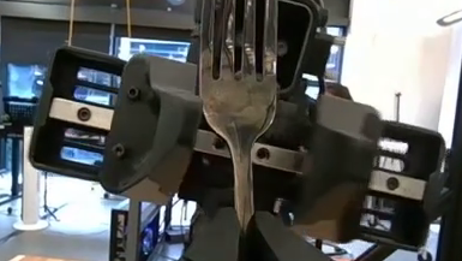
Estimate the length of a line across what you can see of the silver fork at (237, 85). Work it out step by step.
Actual span ≈ 2.1 cm
Opposite edges: (199, 85), (276, 86)
Apparent span = √((276 - 199)² + (86 - 85)²) = 77 px
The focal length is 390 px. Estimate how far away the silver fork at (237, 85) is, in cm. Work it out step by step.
Distance = focal length · actual span / apparent span = 390 · 2.1 / 77 = 10.6 cm
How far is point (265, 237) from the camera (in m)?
0.09
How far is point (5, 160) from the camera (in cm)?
443.4
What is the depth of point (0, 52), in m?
4.35
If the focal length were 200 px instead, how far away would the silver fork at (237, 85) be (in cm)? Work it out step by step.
Distance = focal length · actual span / apparent span = 200 · 2.1 / 77 = 5.5 cm
